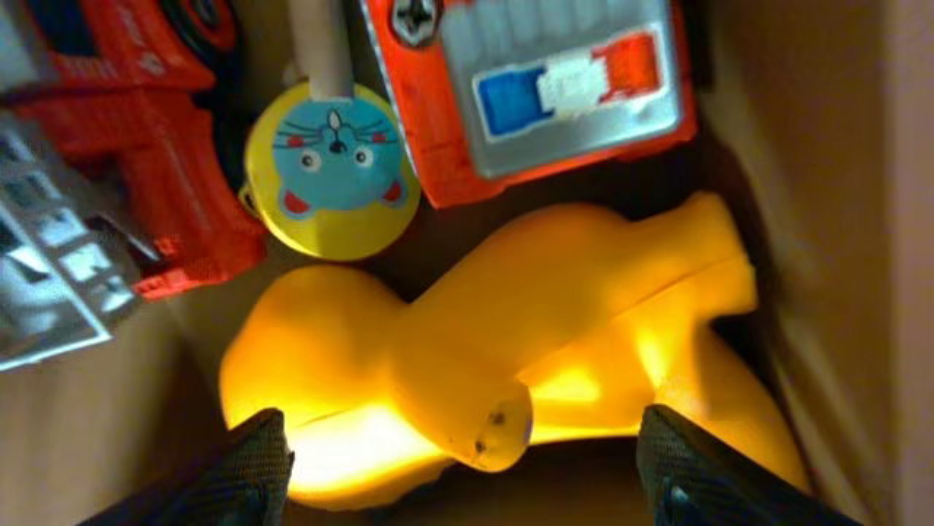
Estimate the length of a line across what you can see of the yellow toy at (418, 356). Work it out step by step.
True size ≈ 12.4 cm
Edge pixels: (222, 365), (721, 343)
Apparent size = sqrt((721 - 222)^2 + (365 - 343)^2) = 499 px
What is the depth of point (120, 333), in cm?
15.8
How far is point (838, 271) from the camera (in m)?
0.07
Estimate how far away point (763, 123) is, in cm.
8.4
